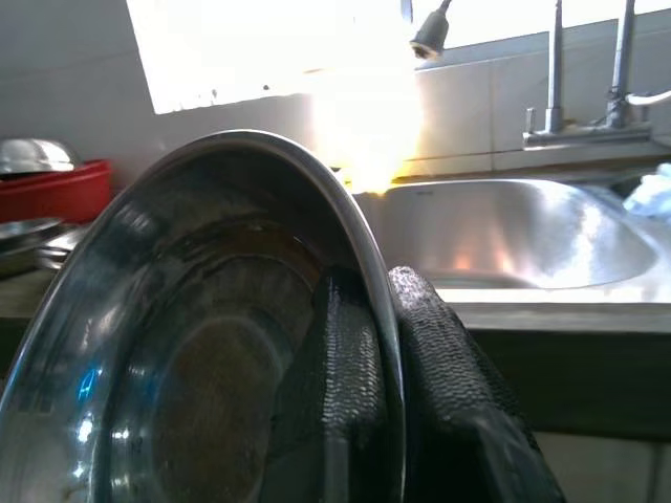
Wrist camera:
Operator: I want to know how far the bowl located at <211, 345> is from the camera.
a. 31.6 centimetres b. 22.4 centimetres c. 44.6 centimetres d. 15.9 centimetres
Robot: d. 15.9 centimetres
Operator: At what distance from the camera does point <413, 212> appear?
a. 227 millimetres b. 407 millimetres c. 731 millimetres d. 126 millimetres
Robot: c. 731 millimetres
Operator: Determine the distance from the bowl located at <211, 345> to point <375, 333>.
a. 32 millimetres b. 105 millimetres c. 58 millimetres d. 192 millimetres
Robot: b. 105 millimetres
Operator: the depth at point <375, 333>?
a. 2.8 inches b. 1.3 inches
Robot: a. 2.8 inches
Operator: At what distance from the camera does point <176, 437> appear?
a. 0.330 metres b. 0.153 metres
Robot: b. 0.153 metres
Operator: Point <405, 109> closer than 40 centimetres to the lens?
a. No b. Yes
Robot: a. No
